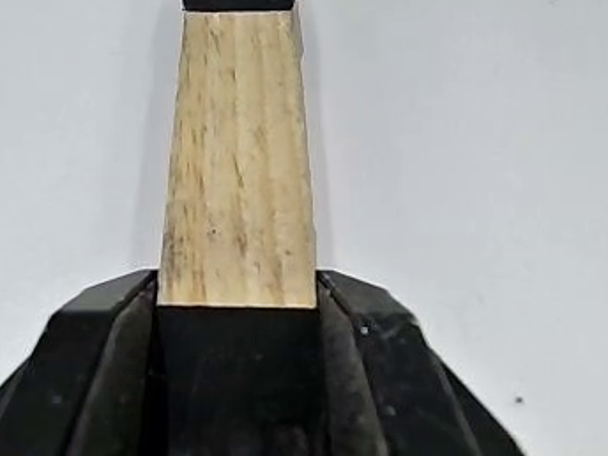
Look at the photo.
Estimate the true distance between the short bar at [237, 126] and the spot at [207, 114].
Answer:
Approx. 0.007 m.
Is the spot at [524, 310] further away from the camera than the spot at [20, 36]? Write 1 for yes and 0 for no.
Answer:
0
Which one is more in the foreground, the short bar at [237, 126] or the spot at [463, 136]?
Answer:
The short bar at [237, 126].
